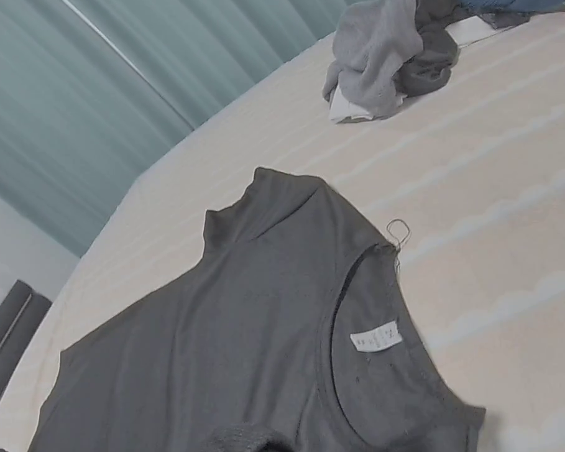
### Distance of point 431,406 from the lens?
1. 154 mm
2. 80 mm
1.

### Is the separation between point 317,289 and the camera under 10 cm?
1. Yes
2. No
2.

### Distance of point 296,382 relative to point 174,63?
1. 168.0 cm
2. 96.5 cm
1.

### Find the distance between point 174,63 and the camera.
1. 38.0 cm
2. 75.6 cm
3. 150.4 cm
3.

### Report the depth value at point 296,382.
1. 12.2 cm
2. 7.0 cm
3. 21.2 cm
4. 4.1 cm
3.

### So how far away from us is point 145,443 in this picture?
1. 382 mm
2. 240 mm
2.

